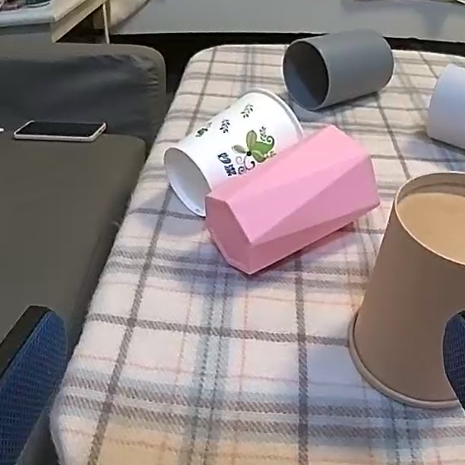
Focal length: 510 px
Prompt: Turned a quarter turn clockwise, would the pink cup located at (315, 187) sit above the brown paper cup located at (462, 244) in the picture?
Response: Yes

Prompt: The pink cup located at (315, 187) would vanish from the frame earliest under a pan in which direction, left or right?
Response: Left

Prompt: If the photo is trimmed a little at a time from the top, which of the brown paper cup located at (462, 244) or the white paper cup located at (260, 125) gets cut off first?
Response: The white paper cup

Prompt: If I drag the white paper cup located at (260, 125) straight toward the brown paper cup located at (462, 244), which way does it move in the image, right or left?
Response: Right

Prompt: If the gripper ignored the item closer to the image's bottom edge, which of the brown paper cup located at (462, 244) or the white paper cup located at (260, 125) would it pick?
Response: The white paper cup

